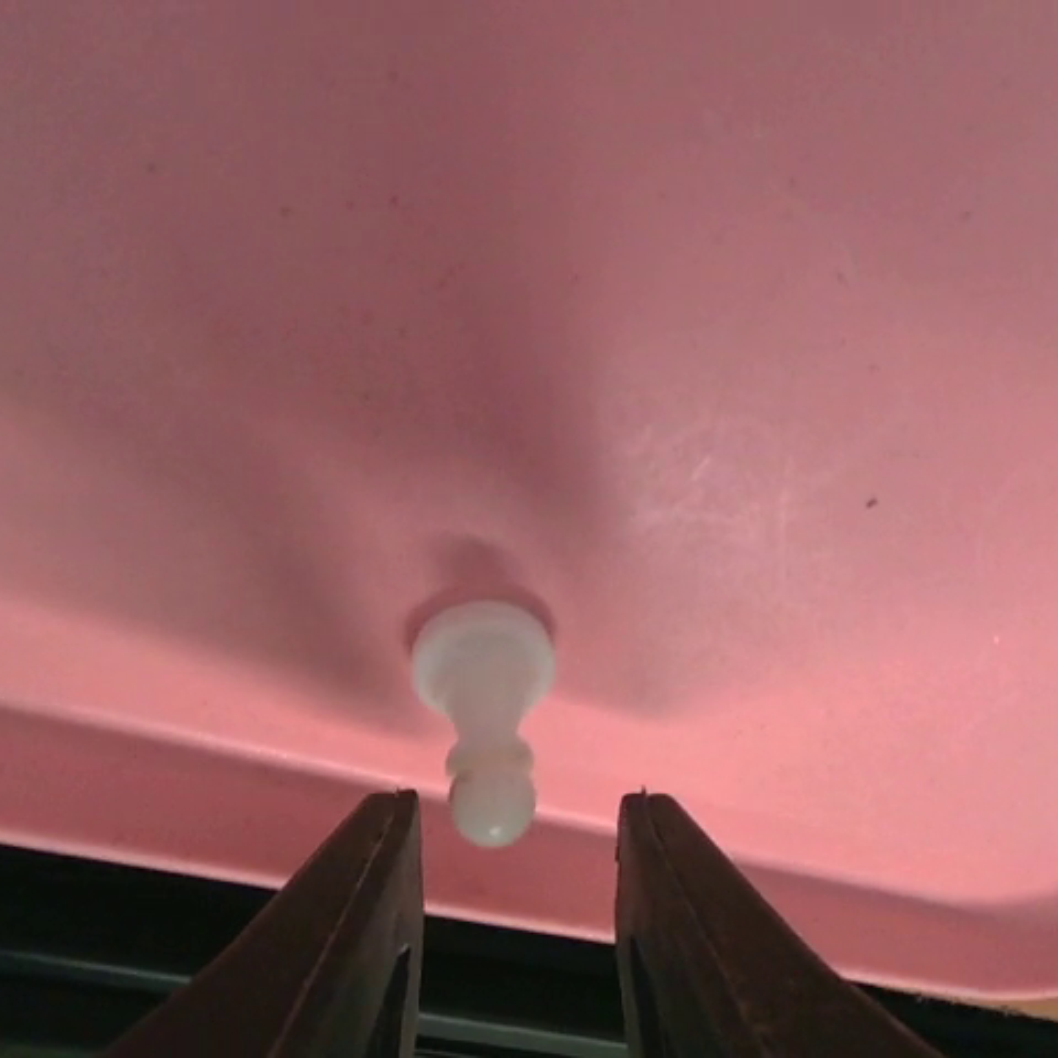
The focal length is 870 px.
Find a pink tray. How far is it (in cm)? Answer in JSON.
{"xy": [772, 340], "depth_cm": 7.6}
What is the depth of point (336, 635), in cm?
9.3
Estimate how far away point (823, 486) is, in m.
0.086
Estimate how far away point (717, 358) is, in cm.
7.6
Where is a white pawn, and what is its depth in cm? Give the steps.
Location: (483, 655)
Edge pixels: (483, 602), (483, 845)
Apparent size = 845 - 602 = 243 px
Real size ≈ 2.4 cm
Distance from the camera = focal length × real size / apparent size = 870 × 2.4 / 243 = 8.6 cm
